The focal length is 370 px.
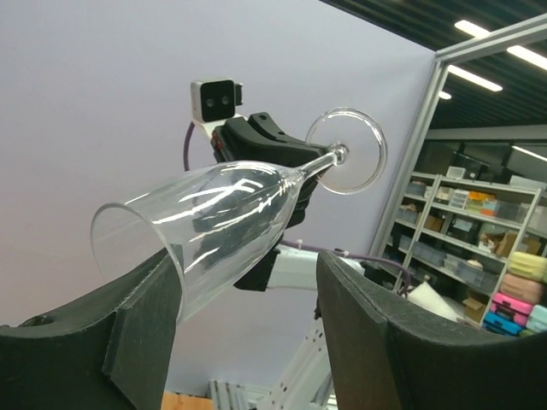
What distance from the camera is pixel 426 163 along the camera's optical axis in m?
5.589

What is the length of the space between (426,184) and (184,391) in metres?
5.027

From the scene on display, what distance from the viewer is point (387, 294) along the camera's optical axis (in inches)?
3.84

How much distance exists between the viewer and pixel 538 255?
13.283ft

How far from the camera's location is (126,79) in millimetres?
739

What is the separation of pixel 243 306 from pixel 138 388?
825 millimetres

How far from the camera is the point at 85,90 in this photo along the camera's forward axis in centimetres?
72.3

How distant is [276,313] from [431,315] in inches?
34.01

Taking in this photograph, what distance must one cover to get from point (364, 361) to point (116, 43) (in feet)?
2.648

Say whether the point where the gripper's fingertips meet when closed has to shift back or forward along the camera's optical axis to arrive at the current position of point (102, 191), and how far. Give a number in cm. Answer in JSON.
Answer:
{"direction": "forward", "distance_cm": 61.5}

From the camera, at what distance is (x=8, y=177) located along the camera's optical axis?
0.714 metres

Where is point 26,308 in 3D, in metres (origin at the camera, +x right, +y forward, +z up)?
(-0.539, 0.764, -0.227)

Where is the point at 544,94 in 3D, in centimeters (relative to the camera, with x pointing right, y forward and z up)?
(265.7, 376.9, 108.7)

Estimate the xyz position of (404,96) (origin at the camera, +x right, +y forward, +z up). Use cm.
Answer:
(30.9, 89.6, 25.7)

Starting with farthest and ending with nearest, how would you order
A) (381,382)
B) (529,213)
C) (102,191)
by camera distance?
1. (529,213)
2. (102,191)
3. (381,382)

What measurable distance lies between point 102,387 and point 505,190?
481.5 centimetres

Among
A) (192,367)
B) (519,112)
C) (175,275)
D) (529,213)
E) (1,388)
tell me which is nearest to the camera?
(1,388)

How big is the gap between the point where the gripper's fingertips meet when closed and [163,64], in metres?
0.713

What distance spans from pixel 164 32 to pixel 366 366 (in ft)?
2.635

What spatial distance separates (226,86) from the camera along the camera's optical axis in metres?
0.385

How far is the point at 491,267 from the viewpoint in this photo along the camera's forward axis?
413.9cm

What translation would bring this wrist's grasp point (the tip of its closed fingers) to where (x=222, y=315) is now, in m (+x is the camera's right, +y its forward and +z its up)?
(-0.114, 0.730, -0.246)

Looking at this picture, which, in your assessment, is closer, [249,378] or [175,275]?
[175,275]

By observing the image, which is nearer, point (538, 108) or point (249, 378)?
point (249, 378)

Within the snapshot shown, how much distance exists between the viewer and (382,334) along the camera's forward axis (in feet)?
0.243

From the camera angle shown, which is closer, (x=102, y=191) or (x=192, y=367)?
(x=102, y=191)

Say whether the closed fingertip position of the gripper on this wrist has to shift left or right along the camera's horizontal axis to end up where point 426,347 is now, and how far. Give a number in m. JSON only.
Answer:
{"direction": "right", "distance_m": 0.033}
